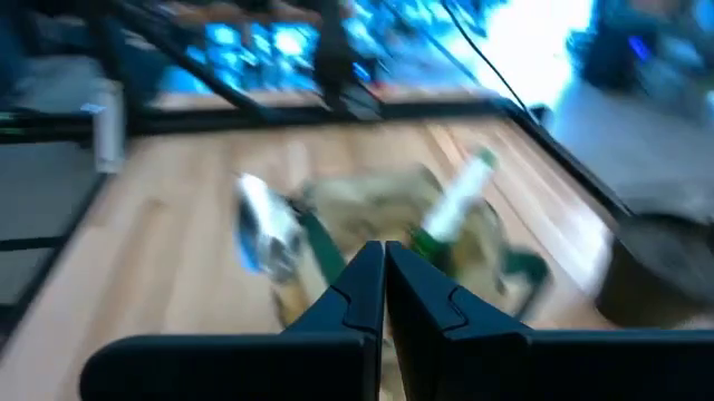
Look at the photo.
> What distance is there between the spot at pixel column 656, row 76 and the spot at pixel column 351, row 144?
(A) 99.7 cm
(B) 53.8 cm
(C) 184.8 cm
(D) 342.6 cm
D
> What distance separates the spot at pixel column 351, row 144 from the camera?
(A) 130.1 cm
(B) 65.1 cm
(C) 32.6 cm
B
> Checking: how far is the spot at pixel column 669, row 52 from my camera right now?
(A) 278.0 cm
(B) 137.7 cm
A
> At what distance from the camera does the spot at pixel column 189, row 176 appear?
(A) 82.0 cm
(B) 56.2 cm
B
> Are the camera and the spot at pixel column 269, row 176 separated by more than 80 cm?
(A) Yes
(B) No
B
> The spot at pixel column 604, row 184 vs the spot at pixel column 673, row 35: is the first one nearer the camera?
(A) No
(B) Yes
B
